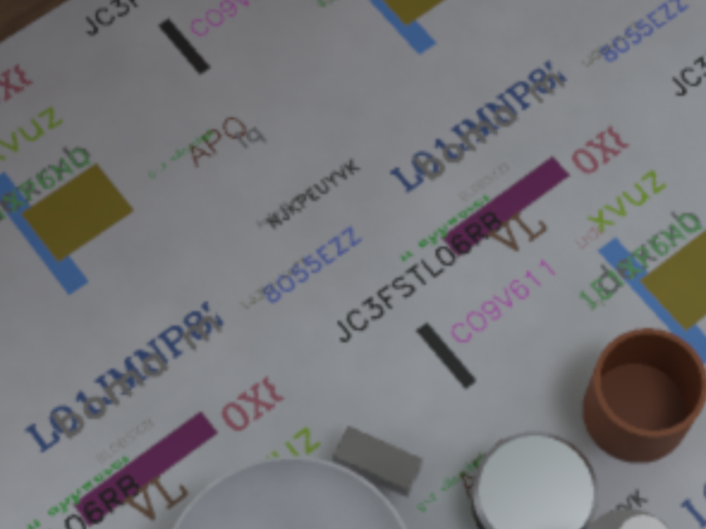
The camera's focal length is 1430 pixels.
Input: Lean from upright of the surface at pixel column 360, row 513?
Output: 41 deg.
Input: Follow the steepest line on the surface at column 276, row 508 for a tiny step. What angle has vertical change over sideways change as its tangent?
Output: 41 deg.
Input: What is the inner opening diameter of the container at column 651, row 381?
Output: 0.068 meters.
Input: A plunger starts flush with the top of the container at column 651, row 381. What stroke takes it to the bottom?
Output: 0.061 meters.
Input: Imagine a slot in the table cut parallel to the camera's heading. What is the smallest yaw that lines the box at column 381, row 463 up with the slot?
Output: 60 deg.
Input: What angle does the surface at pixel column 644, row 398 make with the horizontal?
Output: 0 deg.
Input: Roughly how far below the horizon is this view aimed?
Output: 67 deg.
